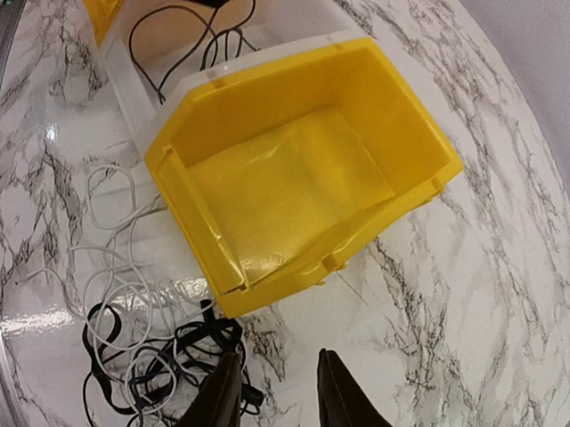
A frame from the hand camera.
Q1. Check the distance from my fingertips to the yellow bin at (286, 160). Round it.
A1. Approximately 17 cm

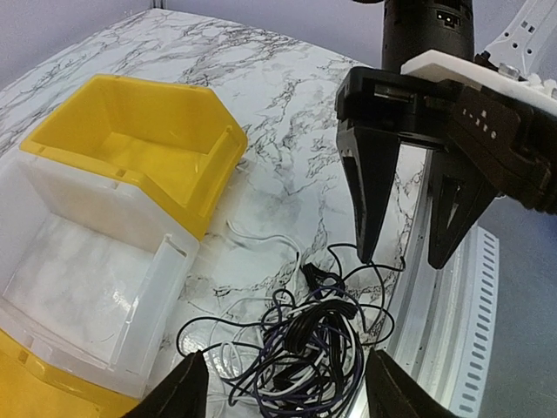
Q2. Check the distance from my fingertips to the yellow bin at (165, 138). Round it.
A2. Approximately 27 cm

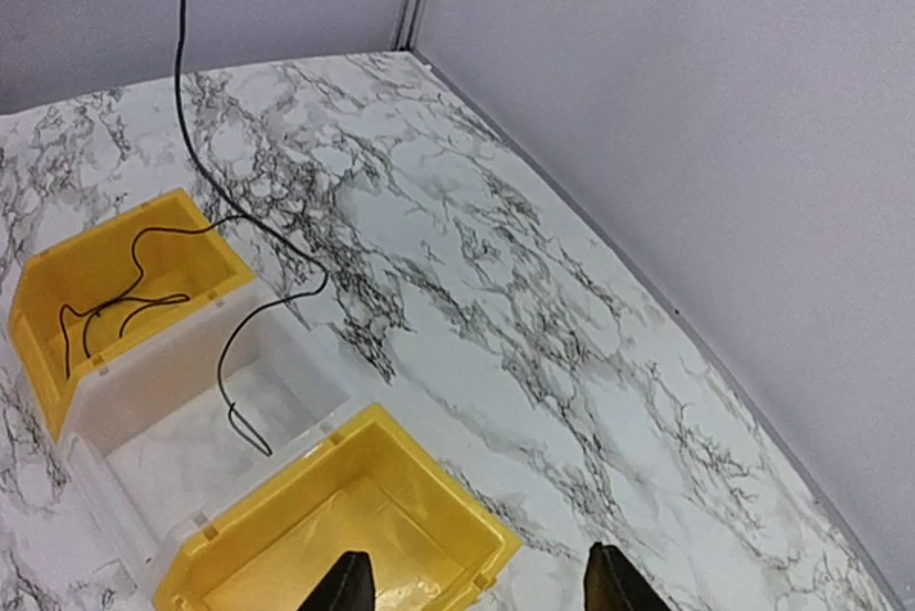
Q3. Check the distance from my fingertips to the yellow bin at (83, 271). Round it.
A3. Approximately 39 cm

